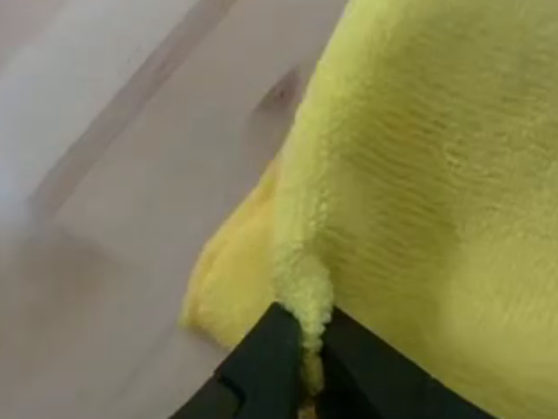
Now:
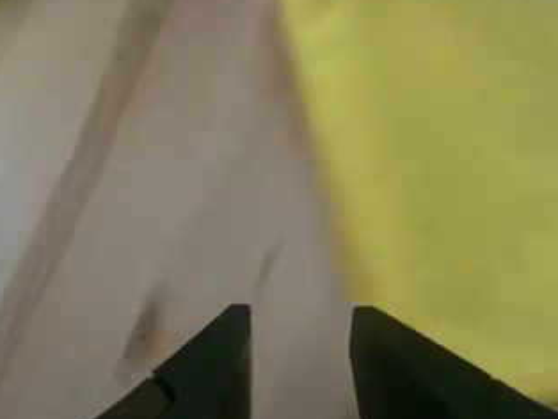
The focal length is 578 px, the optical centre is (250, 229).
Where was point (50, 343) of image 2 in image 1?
[185, 90]
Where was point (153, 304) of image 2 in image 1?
[288, 72]
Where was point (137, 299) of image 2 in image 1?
[274, 66]
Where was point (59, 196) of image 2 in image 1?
out of view
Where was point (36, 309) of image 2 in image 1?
[177, 64]
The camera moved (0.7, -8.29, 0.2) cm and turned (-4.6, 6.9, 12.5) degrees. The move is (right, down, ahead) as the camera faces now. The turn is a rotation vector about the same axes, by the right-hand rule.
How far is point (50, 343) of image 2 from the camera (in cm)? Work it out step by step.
Same point in image 1: (185, 90)
Lens distortion: small
Corrected for the turn = (185, 90) rotated by (4.6, -6.9, -12.5) degrees = (76, 62)
Disparity in y = 62 - 343 = -281 px
Pixels from centre = 62 - 229 = -167 px
Depth = (focal length * move down - pixels from centre * move ahead) / disparity = (578 * (-8.29) - (-167) * 0.2) / (-281) = (-4791.62 - (-33.4)) / (-281) = -4758.22 / (-281) = 16.9 cm
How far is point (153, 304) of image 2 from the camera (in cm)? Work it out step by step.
Same point in image 1: (288, 72)
Lens distortion: small
Corrected for the turn = (288, 72) rotated by (4.6, -6.9, -12.5) degrees = (178, 24)
Disparity in y = 24 - 304 = -280 px
Pixels from centre = 24 - 229 = -205 px
Depth = (focal length * move down - pixels from centre * move ahead) / disparity = (578 * (-8.29) - (-205) * 0.2) / (-280) = (-4791.62 - (-41)) / (-280) = -4750.62 / (-280) = 17.0 cm
